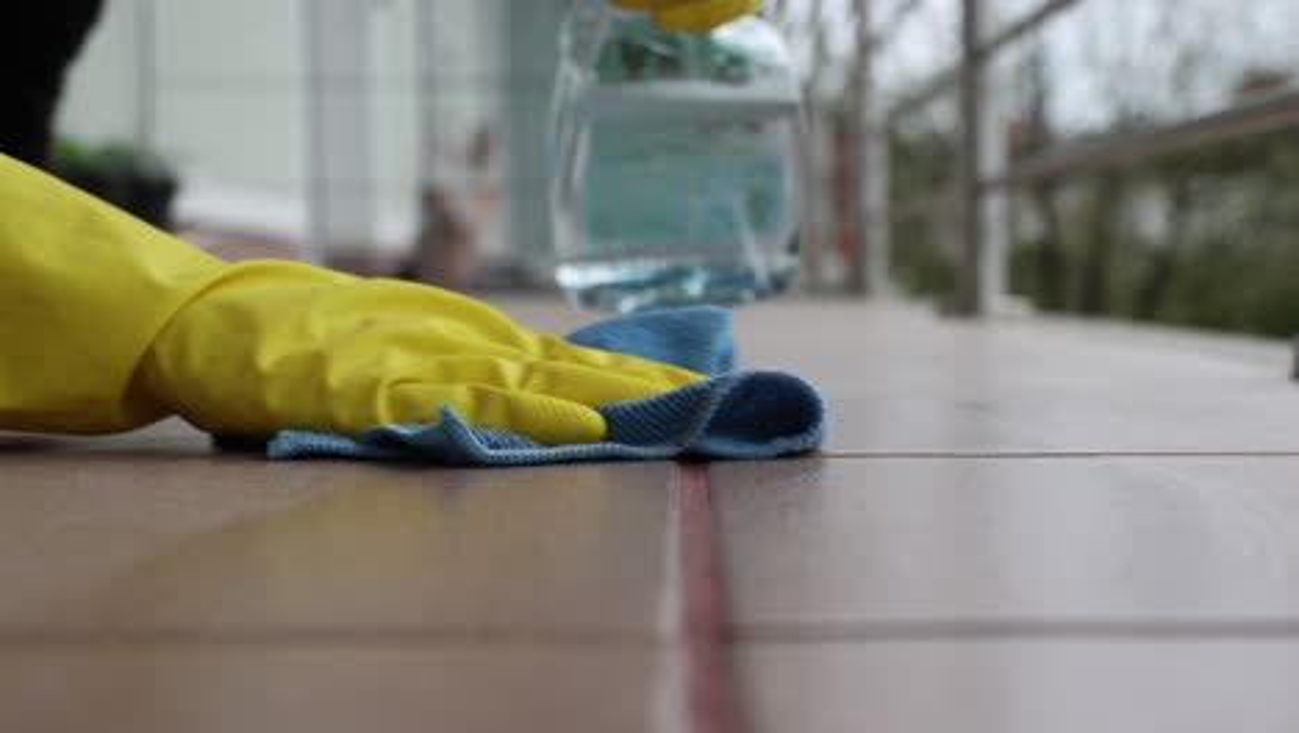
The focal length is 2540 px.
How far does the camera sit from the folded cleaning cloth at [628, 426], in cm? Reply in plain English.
Roughly 93.3 cm from the viewpoint.
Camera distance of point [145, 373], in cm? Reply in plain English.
The camera is 98.0 cm from point [145, 373].
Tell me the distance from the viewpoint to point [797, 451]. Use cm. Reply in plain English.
Close to 93.7 cm.
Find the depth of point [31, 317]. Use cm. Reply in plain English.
95.5 cm.
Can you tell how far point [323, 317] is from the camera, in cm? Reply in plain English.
I'd estimate 98.2 cm.
